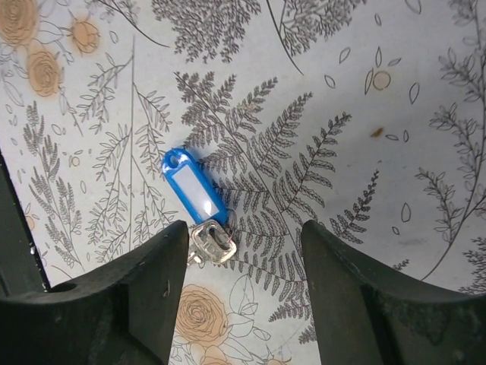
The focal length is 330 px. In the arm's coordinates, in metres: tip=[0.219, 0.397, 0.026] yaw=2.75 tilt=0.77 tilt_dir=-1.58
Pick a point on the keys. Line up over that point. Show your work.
Keys: at (192, 186)
Spot straight below the gripper: (259, 214)
Error right in the picture ≈ -0.034 m
Error up in the picture ≈ 0.014 m
Picture right, in the arm's axes = (cos(yaw), sin(yaw)) = (cos(2.75), sin(2.75)) = (-0.924, 0.382)
Picture up, in the arm's axes = (-sin(yaw), cos(yaw)) = (-0.382, -0.924)
Move = error right × picture right + error up × picture up = -0.034 × (-0.924, 0.382) + 0.014 × (-0.382, -0.924) = (0.026, -0.026) m
New position = tip + move = (0.219, 0.397) + (0.026, -0.026) = (0.245, 0.371) m
Length of the move = √(0.026² + (-0.026)²) = 0.037 m
Already lined up (within 0.02 m)? 0.037 ≥ 0.02, so no
